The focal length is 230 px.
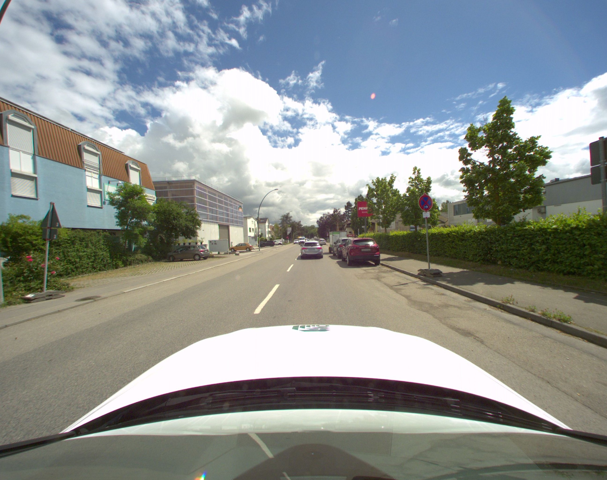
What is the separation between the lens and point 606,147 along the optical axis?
218 inches

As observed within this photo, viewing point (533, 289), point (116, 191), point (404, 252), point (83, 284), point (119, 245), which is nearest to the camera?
point (533, 289)

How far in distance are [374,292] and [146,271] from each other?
14.5 m

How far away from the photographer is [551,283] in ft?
19.9

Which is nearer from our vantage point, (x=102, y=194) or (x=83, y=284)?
(x=83, y=284)

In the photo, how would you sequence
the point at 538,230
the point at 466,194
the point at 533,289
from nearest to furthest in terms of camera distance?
the point at 533,289 → the point at 538,230 → the point at 466,194

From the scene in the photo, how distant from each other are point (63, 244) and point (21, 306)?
1050cm

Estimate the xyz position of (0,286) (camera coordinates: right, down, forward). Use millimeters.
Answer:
(-8434, 1300, 6229)

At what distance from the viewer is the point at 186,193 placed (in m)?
42.2

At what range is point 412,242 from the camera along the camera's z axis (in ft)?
50.2

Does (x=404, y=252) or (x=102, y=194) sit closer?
(x=404, y=252)

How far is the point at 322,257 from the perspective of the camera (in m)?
18.1

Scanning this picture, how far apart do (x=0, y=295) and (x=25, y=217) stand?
1096 cm

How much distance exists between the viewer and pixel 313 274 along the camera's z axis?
33.1 feet

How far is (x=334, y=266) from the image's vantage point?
1295 cm

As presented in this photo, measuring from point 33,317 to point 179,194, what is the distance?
3918cm

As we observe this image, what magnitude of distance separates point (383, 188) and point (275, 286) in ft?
56.7

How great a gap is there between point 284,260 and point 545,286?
47.0 ft

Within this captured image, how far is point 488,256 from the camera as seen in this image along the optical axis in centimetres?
898

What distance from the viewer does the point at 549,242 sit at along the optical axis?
6.46 metres

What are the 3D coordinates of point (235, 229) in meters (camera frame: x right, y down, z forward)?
(-18.02, -2.32, 56.54)

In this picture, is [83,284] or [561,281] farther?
[83,284]

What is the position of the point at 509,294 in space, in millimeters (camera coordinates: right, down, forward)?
(4700, 1280, 5296)
